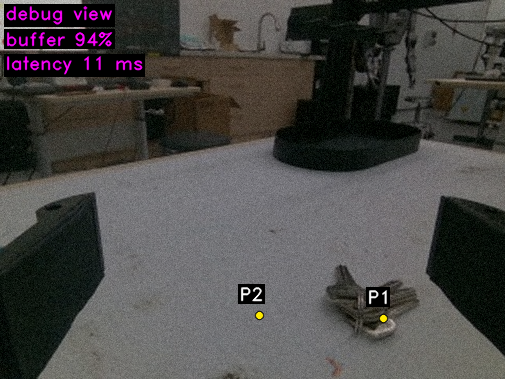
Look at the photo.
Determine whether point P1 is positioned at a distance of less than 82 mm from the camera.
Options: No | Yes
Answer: No
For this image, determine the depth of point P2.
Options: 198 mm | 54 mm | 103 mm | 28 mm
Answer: 198 mm
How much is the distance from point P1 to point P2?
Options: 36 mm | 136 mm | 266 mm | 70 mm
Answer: 70 mm
